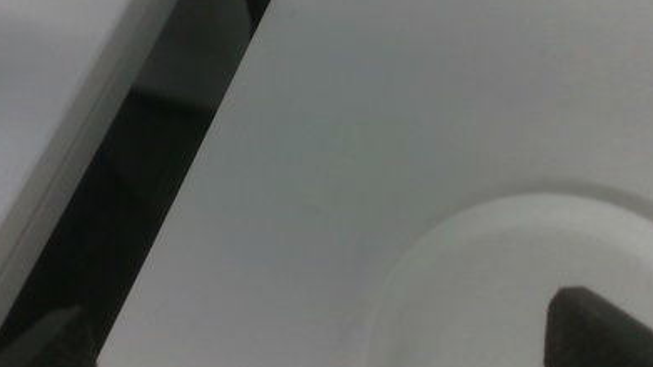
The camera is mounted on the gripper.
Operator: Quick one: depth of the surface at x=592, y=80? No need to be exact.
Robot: 44 cm
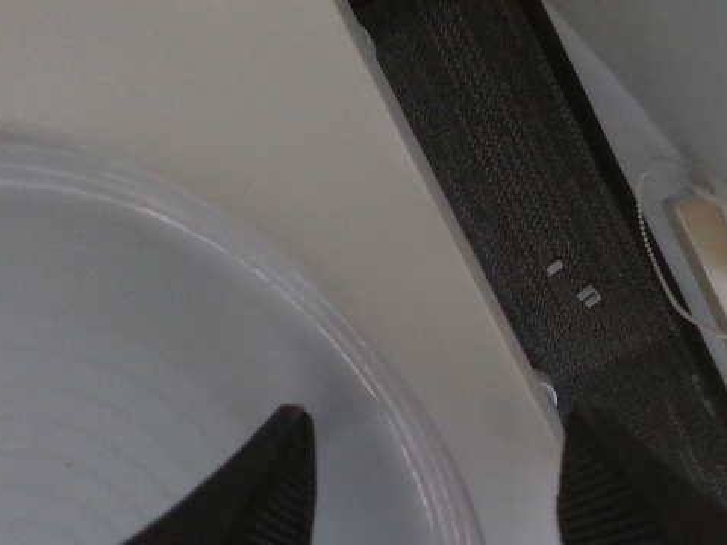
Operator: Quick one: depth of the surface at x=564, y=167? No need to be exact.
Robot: 80 cm
